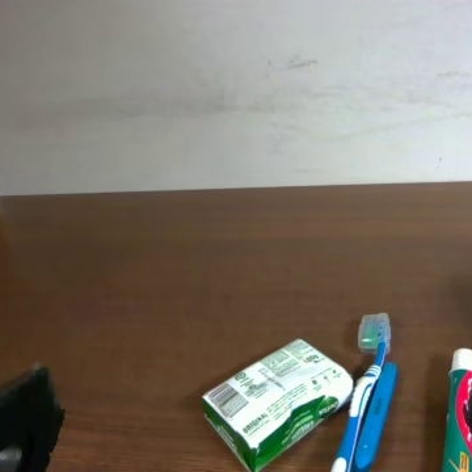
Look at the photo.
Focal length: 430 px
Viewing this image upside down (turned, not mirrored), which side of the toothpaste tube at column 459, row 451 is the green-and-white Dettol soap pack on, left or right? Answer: right
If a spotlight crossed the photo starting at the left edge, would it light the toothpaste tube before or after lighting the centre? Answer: after
